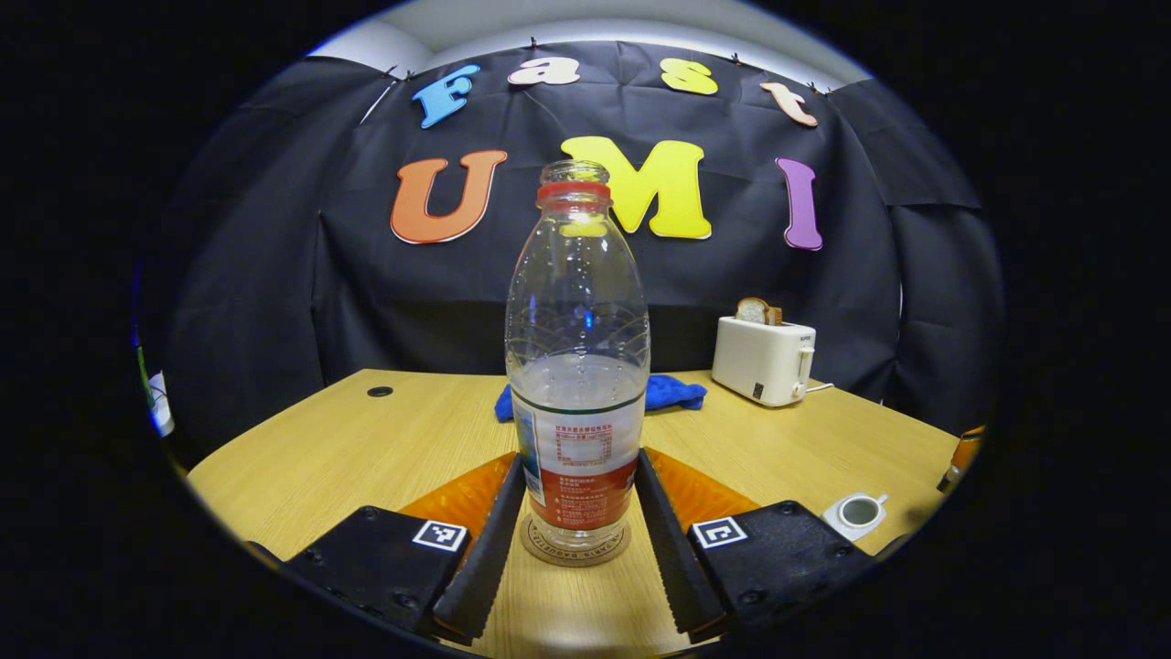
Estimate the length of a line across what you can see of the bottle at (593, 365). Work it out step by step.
Real size ~ 5.3 cm
Edge pixels: (505, 365), (649, 365)
Apparent size = 649 - 505 = 144 px
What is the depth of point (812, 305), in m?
0.602
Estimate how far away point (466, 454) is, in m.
0.289
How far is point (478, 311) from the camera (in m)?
0.558
